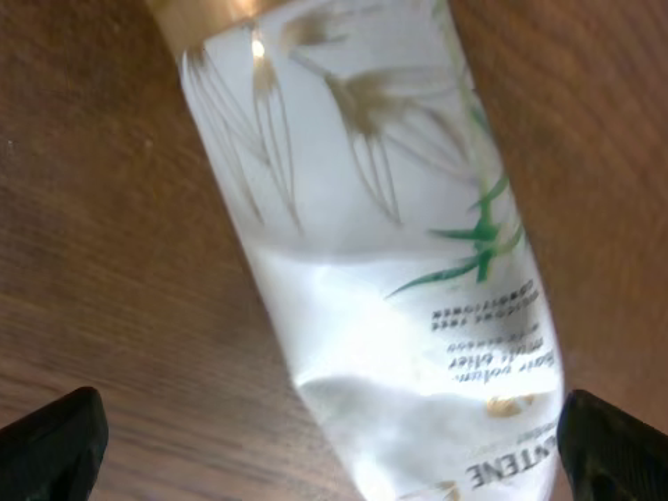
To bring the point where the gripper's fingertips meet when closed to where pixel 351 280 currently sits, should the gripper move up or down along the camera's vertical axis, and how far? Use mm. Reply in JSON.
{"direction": "up", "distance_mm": 27}

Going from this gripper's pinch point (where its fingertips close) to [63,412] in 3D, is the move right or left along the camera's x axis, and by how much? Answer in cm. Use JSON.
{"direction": "left", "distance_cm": 4.8}

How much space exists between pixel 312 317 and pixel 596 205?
102mm

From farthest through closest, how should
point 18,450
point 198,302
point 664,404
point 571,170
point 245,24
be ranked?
1. point 664,404
2. point 571,170
3. point 198,302
4. point 245,24
5. point 18,450

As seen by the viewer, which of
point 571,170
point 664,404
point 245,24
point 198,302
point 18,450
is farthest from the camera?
point 664,404

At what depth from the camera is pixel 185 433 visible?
13.3cm

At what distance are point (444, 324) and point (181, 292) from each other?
0.239 feet

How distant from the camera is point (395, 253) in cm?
11.9

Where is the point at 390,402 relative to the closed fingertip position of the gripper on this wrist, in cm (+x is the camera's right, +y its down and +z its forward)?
(1.8, 1.0, 3.7)

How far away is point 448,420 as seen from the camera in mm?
136

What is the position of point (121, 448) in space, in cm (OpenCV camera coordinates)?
(-6.1, 5.7, 12.9)

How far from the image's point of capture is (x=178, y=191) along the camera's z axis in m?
0.114

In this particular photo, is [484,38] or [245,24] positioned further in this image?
[484,38]

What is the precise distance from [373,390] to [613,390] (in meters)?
0.108

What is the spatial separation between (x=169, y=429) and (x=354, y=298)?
6.7cm

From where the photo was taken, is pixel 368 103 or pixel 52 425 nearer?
pixel 52 425

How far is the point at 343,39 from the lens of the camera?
10.2 cm

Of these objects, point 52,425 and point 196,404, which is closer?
point 52,425

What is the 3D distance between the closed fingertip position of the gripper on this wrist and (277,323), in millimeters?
38

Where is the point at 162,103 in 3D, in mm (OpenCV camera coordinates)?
(-42, -36, 108)

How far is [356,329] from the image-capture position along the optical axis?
0.124m

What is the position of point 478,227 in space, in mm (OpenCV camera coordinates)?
(39, -6, 124)

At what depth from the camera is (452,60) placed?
0.370 feet

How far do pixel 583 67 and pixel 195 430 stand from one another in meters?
0.159

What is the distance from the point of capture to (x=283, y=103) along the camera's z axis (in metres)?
0.105

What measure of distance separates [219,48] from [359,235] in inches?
2.18

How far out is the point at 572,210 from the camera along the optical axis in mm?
148
